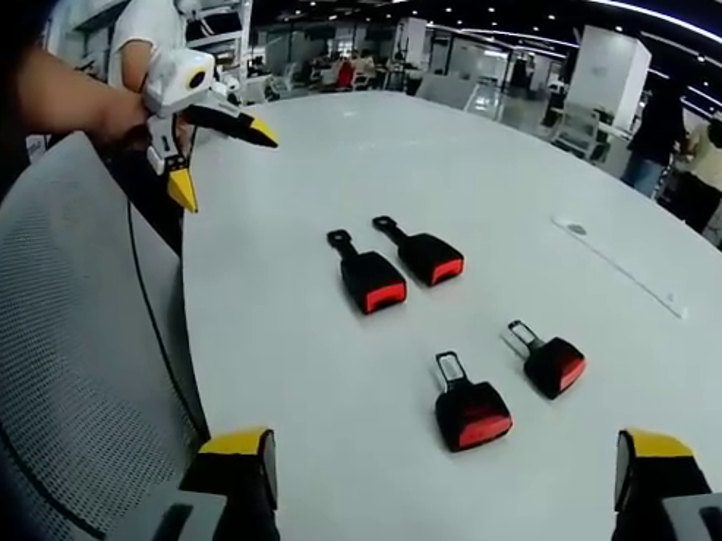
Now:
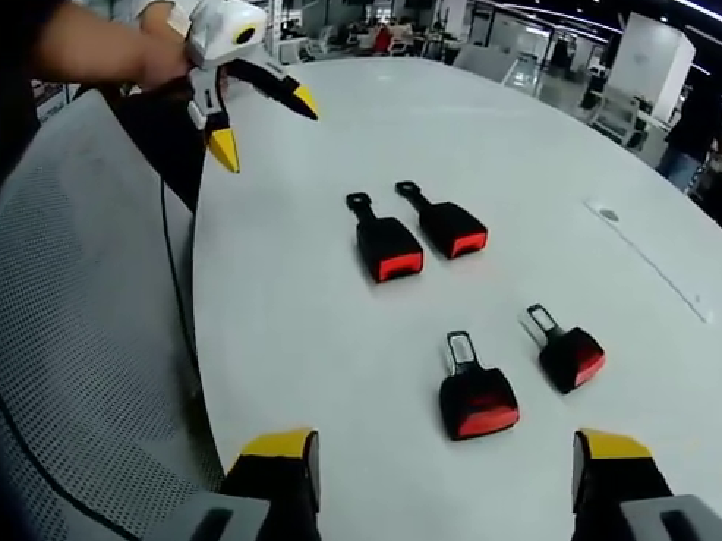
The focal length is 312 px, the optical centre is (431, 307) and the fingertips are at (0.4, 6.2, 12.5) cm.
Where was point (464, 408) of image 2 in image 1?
[460, 421]
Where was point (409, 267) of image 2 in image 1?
[393, 297]
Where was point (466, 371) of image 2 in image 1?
[457, 387]
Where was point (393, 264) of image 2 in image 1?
[378, 296]
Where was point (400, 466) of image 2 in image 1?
[404, 481]
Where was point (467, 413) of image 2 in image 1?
[463, 425]
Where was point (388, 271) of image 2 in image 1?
[374, 303]
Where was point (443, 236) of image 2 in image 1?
[422, 266]
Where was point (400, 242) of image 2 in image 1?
[383, 274]
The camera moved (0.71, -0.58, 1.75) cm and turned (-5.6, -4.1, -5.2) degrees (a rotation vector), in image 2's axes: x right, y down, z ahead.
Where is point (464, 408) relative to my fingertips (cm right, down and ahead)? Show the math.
In image 1: (460, 421)
Lens distortion: too large to triangulate
Estimated depth ≈ 21.1 cm
Right of the camera ≈ 2.3 cm
Down from the camera ≈ 7.1 cm
From the fingertips = (right, down, depth) - fingertips = (2.3, 7.1, 21.1) - (0.4, 6.2, 12.5) = (1.9, 0.9, 8.6) cm
Between the fingers? no
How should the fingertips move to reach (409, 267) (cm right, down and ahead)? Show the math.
In image 1: (393, 297)
Lens distortion: small
Without the rotation = (393, 297) rotated by (5.6, 4.1, 5.2) degrees = (418, 264)
Disparity in x = 418 - 409 = 9 px, too small to triangulate
Estimated depth ≈ 30.1 cm
Right of the camera = (x - centre x) · depth / focal length = (409 - 431) · 30.1 / 312 = -2.1 cm
Down from the camera = (y - centre y) · depth / focal length = (267 - 307) · 30.1 / 312 = -3.9 cm
From the fingertips = (right, down, depth) - fingertips = (-2.1, -3.9, 30.1) - (0.4, 6.2, 12.5) = (-2.5, -10.1, 17.6) cm
Between the fingers? no
